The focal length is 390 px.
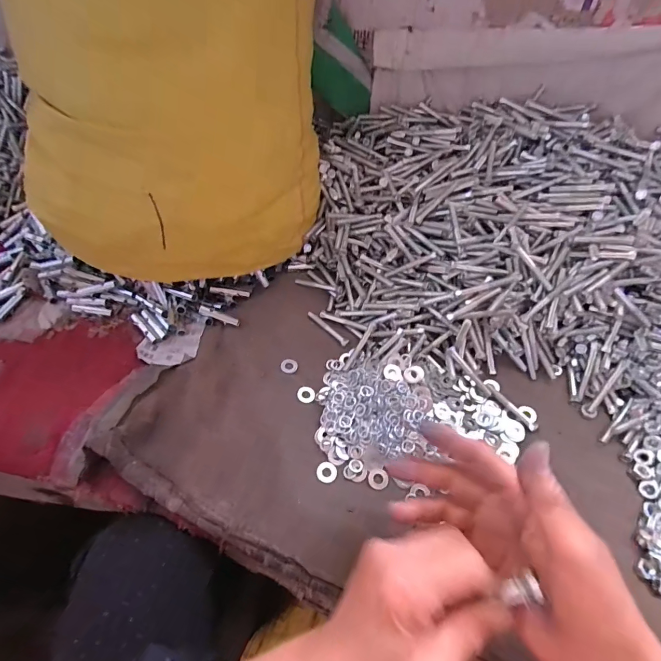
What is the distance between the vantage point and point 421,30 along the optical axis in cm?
45.1

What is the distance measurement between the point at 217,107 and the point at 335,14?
0.219m

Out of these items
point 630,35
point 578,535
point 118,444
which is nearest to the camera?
point 578,535

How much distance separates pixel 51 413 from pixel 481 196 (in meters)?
0.480

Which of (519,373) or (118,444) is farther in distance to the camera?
(519,373)

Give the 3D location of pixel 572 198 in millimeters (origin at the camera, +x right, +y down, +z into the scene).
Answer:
(251, -136, 409)

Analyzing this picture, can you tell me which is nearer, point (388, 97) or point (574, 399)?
point (574, 399)

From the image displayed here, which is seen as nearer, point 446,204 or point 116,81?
point 116,81

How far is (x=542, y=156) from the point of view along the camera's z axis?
426 mm

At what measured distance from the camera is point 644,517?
31.3 centimetres

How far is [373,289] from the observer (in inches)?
17.49

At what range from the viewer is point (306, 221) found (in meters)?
0.453

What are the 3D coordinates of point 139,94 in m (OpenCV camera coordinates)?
(-0.166, -0.206, 0.344)

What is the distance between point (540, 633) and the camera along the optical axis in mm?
223

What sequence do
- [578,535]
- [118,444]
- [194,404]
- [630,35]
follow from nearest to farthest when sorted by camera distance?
1. [578,535]
2. [118,444]
3. [194,404]
4. [630,35]

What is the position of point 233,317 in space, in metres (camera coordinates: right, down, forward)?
(-0.106, -0.014, 0.430)

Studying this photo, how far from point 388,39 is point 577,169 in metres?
0.262

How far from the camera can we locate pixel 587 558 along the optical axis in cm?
19.7

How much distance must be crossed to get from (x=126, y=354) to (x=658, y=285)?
526mm

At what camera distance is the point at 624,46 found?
1.360 feet

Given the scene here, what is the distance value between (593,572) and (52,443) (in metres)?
0.411

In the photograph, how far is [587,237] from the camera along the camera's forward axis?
38.3 centimetres

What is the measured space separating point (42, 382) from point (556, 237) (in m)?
0.522
